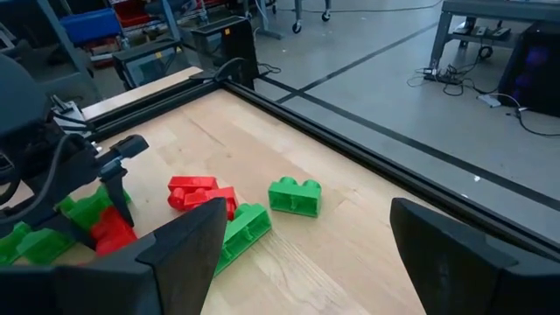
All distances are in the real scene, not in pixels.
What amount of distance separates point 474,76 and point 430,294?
266.2 cm

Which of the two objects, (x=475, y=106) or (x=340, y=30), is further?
(x=340, y=30)

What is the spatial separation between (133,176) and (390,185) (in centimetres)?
38.8

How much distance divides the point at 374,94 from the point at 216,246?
228.1cm

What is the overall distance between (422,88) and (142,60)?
2068mm

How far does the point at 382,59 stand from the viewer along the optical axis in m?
2.653

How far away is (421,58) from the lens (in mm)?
2587

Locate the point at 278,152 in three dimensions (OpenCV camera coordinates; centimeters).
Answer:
(-0.4, -1.0, 45.4)

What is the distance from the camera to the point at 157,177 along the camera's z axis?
0.441 metres

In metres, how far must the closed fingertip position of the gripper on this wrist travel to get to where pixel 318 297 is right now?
0.207

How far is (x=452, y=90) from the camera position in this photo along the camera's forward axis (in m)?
2.121

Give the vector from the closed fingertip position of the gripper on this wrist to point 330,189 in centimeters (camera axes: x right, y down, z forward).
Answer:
(5.6, 2.3, 27.4)

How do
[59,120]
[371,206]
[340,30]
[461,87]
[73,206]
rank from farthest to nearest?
[340,30] → [461,87] → [59,120] → [73,206] → [371,206]

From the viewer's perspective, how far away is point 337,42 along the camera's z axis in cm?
309.4

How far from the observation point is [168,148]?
49.8cm

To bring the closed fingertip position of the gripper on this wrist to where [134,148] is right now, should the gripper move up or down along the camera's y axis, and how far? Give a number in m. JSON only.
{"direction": "up", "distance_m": 0.031}

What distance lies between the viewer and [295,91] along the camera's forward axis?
7.710 feet

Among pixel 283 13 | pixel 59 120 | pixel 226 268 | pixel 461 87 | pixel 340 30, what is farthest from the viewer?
pixel 283 13

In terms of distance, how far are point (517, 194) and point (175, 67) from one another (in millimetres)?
2275

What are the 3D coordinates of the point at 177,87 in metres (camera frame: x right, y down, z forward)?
(-0.237, -0.163, 0.642)

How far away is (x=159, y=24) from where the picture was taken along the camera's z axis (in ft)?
11.444

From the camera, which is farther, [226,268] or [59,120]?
[59,120]

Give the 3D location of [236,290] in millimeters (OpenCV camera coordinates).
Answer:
(-46, 136, 291)

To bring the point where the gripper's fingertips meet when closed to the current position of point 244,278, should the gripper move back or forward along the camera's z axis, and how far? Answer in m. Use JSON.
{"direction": "forward", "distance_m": 0.191}

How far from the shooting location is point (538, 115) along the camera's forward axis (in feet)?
5.890

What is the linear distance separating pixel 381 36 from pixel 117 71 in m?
2.639

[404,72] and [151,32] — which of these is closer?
[404,72]
